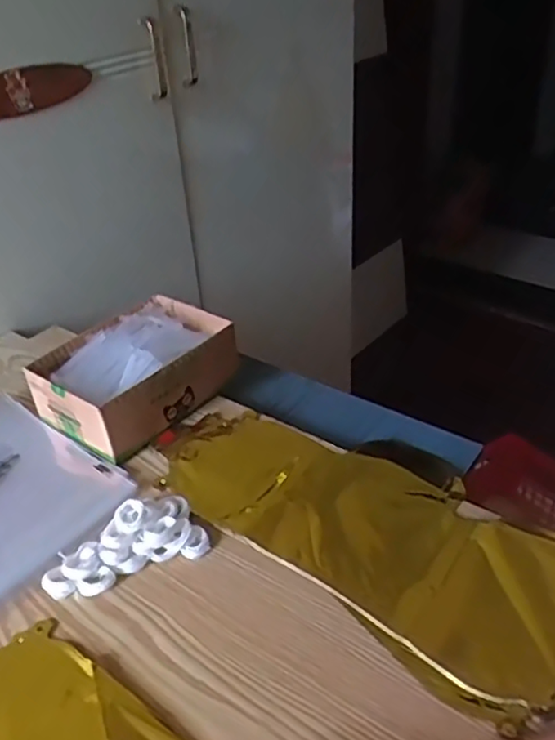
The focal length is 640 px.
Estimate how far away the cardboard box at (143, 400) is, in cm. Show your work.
Endpoints: (50, 427), (230, 320)
Physical size ~ 21.6 cm
Size in the image = sqrt((230 - 50)**2 + (427 - 320)**2) = 209 px
Depth = focal length * physical size / size in the image = 640 * 21.6 / 209 = 66.1 cm
